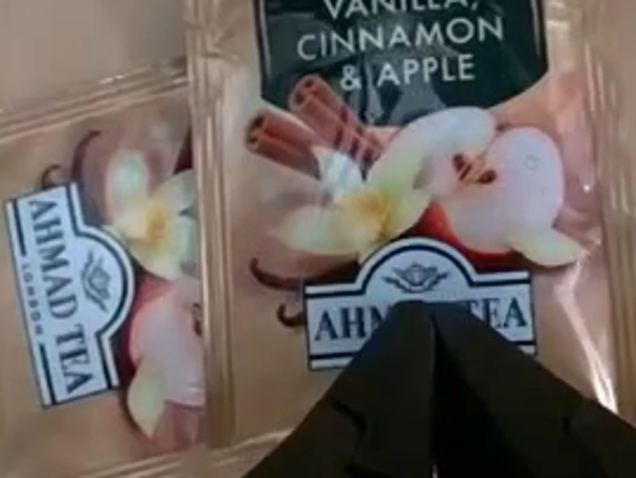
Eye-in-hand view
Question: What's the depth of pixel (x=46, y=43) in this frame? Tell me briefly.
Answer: In this image, the depth of pixel (x=46, y=43) is roughly 12.5 centimeters.

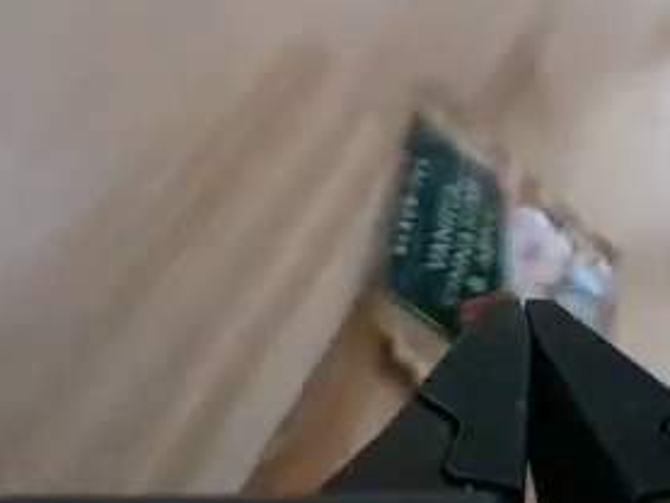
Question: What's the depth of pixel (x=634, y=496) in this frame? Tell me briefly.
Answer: In this image, the depth of pixel (x=634, y=496) is roughly 5.8 centimeters.

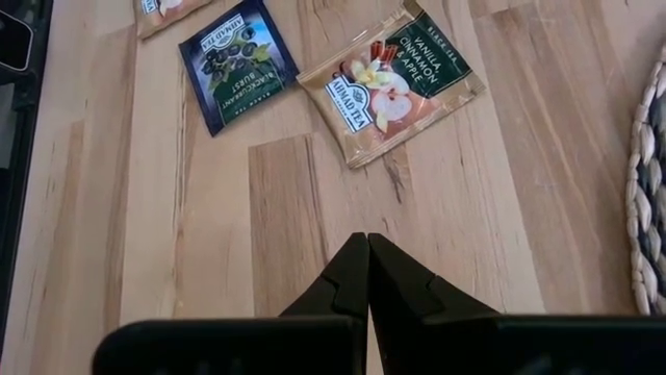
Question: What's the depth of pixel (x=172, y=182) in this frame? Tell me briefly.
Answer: In this image, the depth of pixel (x=172, y=182) is roughly 20.6 centimeters.

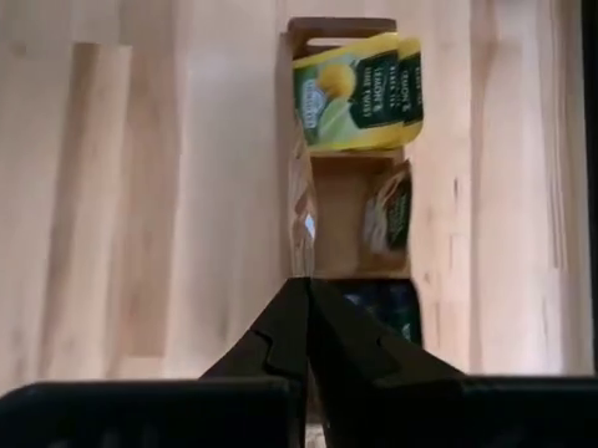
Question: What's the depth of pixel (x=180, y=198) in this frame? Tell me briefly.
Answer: In this image, the depth of pixel (x=180, y=198) is roughly 29.2 centimeters.

